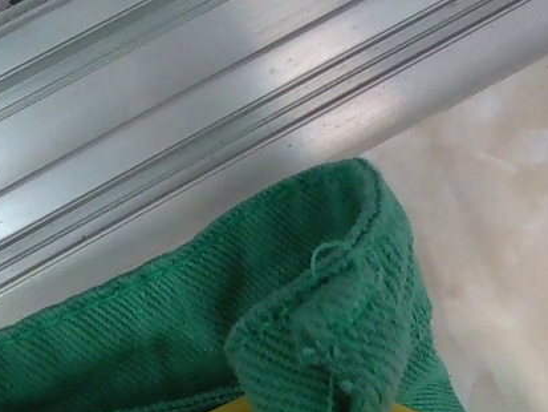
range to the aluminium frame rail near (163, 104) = 0.11 metres
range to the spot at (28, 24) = 0.11 metres
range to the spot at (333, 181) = 0.10 metres
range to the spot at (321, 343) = 0.07 metres
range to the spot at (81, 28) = 0.11 metres
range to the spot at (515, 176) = 0.11 metres
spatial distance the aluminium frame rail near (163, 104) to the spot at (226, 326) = 0.05 metres
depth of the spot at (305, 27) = 0.11 metres
